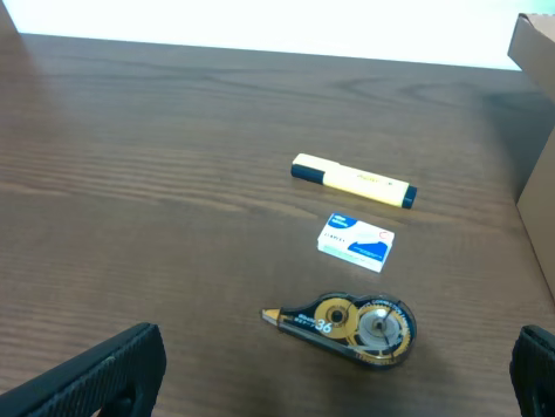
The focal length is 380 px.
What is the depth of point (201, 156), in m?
0.38
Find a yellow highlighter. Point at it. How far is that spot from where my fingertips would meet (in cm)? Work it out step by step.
Where the fingertips would meet: at (331, 346), depth ≈ 9.5 cm
Yellow highlighter: at (323, 171), depth ≈ 34.8 cm
Ahead = object depth - fingertip depth = 34.8 - 9.5 = 25.3 cm
Right of the fingertips ≈ -1.0 cm
Down from the fingertips ≈ -7.0 cm
Distance = √(ahead² + right² + down²) = √(25.3² + (-1.0)² + (-7.0)²) = 26.3 cm
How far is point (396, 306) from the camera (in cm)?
25.0
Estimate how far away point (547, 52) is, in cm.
30.5
